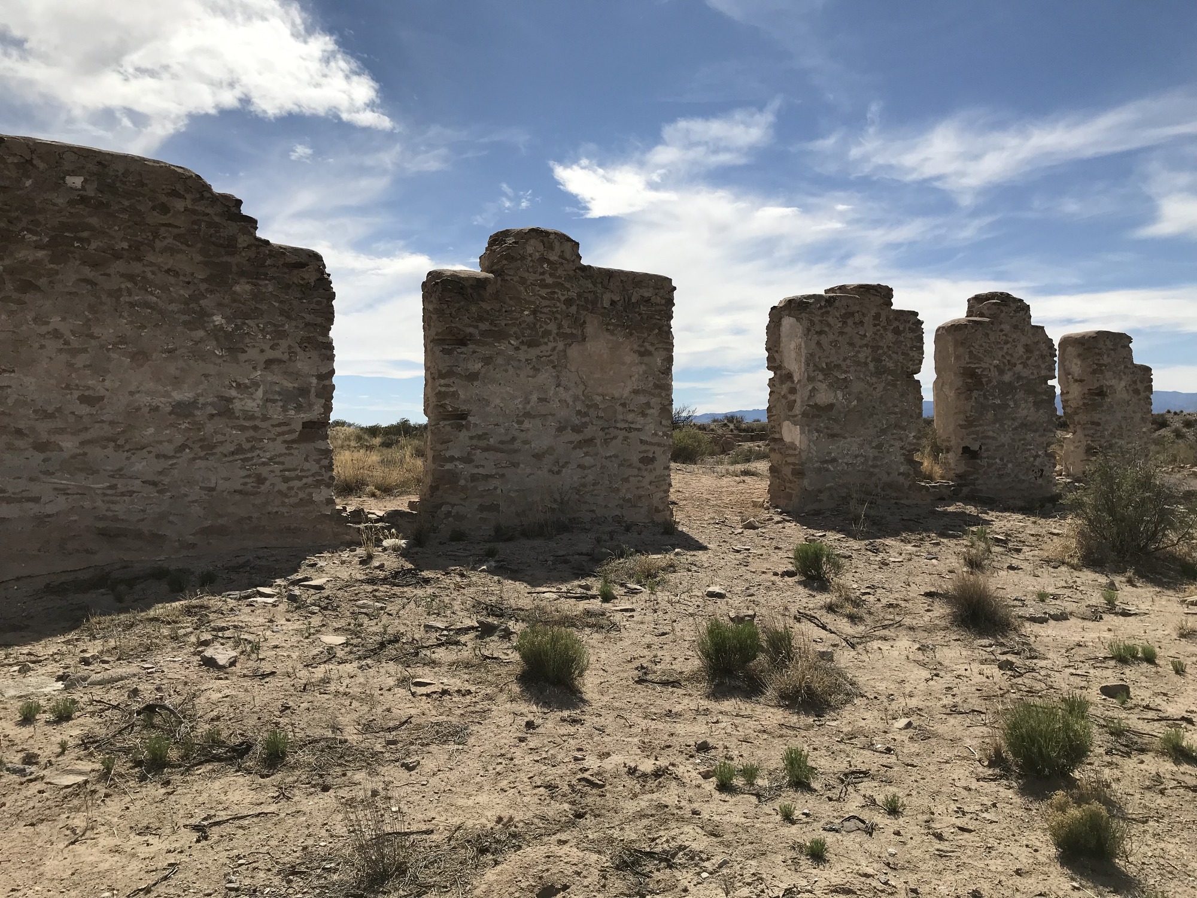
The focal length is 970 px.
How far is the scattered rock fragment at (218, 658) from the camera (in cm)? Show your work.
Edges: (201, 653), (236, 661)
Physical size ≈ 21.2 cm
Size in the image = √((236 - 201)² + (661 - 653)²) = 36 px
Depth = focal length · physical size / size in the image = 970 · 21.2 / 36 = 571.2 cm
